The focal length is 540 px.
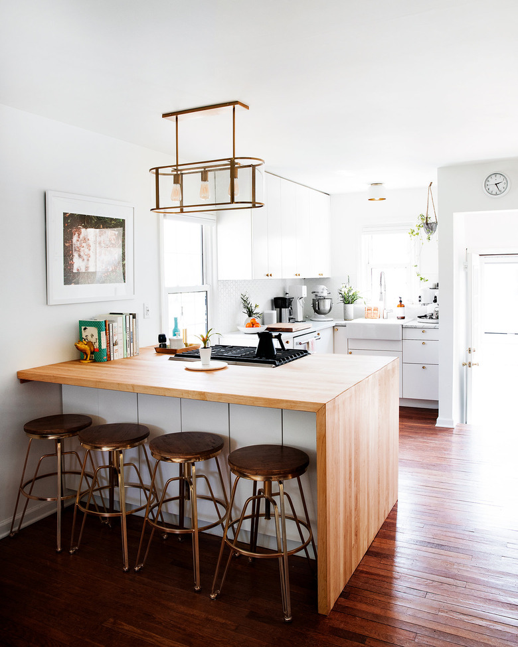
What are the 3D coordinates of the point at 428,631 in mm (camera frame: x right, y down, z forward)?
(695, 1267, 2215)

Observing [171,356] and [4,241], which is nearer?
[4,241]

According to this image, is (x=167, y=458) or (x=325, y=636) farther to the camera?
(x=167, y=458)

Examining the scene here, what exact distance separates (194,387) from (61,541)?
1.28 meters

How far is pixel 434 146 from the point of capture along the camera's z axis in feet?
14.0

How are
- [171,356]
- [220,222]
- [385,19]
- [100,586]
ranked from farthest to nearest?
1. [220,222]
2. [171,356]
3. [100,586]
4. [385,19]

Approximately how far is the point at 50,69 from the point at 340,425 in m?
2.16

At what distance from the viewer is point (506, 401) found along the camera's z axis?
607 cm

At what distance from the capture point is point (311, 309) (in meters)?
7.16

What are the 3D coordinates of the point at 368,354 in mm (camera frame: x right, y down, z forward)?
(1267, 352, 6211)

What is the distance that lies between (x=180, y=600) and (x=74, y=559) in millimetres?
744

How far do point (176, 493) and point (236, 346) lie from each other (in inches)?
47.4

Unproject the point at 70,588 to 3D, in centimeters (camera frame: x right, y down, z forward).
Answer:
(-90, 127, 258)

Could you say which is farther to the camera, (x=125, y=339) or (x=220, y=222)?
(x=220, y=222)

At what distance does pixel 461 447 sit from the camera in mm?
4582

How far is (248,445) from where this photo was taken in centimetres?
284

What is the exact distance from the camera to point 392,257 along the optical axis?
6.78 metres

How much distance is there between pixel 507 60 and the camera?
8.44 ft

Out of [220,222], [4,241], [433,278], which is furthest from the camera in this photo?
[433,278]

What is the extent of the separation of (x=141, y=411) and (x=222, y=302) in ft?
7.20

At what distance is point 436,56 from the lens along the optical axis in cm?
250

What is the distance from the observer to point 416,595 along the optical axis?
8.12 feet

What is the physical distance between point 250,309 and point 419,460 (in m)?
2.30
